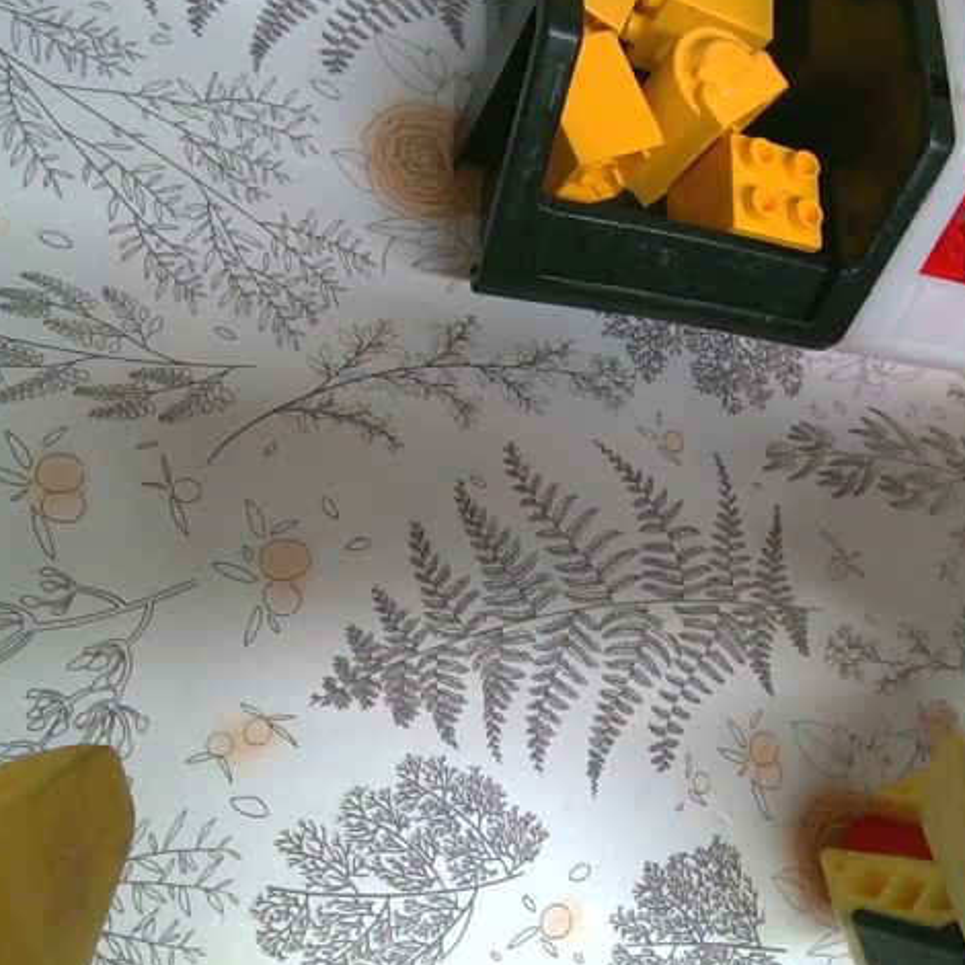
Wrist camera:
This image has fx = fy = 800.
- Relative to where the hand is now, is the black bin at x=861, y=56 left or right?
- right
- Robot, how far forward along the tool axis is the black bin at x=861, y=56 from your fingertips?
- 0.200 m
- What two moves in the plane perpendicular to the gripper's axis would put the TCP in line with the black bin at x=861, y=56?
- right: 0.102 m, up: 0.083 m
